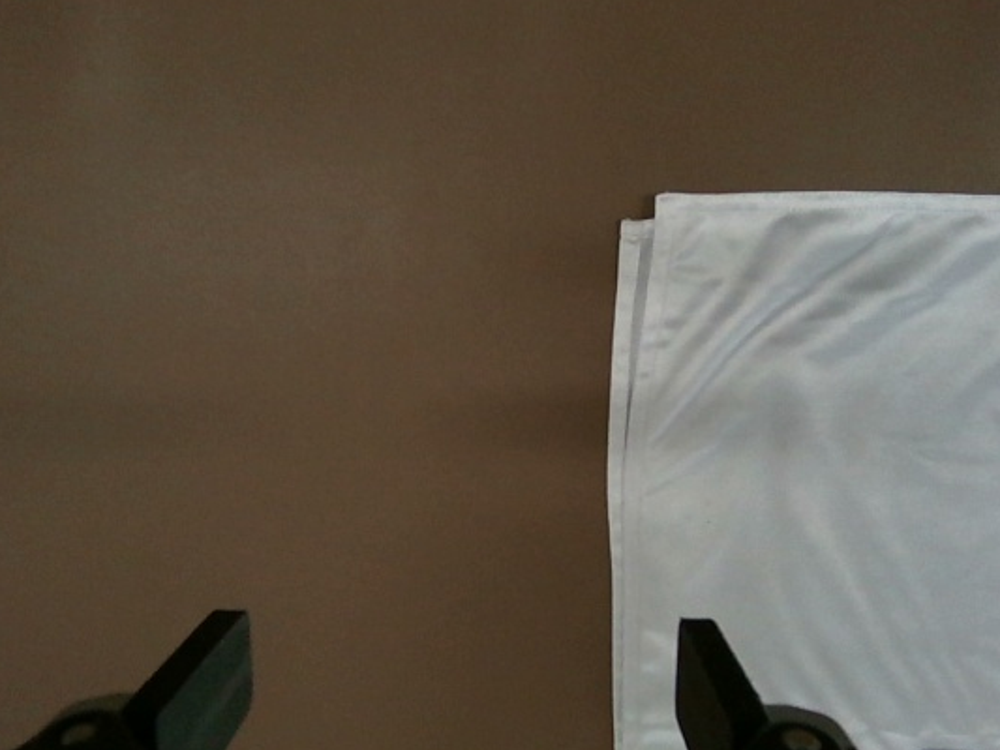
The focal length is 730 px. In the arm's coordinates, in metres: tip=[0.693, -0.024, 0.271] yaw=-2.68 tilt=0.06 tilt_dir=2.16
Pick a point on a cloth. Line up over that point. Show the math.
Cloth: pixel (878, 480)
Where the gripper would land: (490, 415)
Gap right in the image ≈ 0.237 m
Gap up in the image ≈ -0.045 m
Image right, in the arm's axes = (cos(yaw), sin(yaw)) = (cos(-2.68), sin(-2.68)) = (-0.895, -0.445)
Image up, in the arm's axes = (-sin(yaw), cos(yaw)) = (0.445, -0.895)
Move = gap right * image right + gap up * image up = 0.237 * (-0.895, -0.445) + (-0.045) * (0.445, -0.895) = (-0.232, -0.065) m
Goal = tip + move = (0.693, -0.024) + (-0.232, -0.065) = (0.461, -0.089) m
Distance to move = sqrt((-0.232)^2 + (-0.065)^2) = 0.241 m
Already lined up (within 0.02 m)? 0.241 >= 0.02, so no
